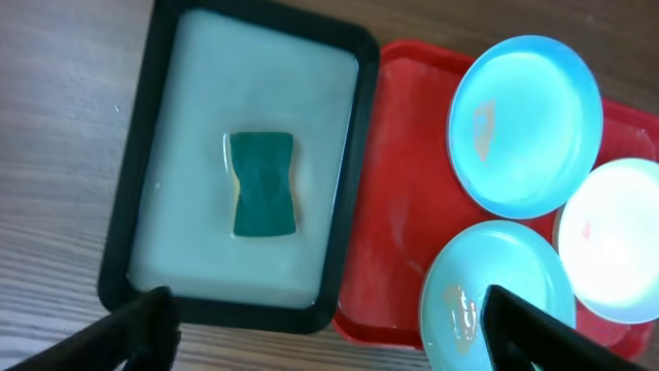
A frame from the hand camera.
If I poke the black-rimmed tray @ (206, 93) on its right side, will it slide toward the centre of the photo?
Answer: no
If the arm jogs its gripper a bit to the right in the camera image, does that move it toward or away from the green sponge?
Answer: away from
